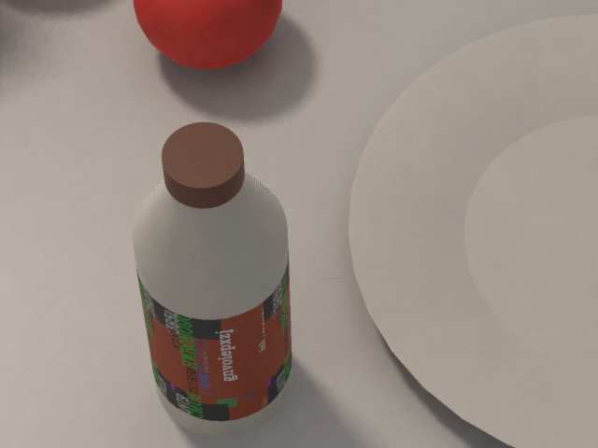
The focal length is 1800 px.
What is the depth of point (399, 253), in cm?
81.4
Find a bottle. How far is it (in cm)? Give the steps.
Location: (215, 286)
Edge pixels: (138, 283), (289, 276)
Size in pixels = sqrt((289 - 138)^2 + (283 - 276)^2) = 151 px
Physical size ≈ 5.9 cm
Depth = focal length * physical size / size in pixels = 1800 * 5.9 / 151 = 70.3 cm
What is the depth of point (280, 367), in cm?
75.6
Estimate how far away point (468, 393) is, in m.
0.772
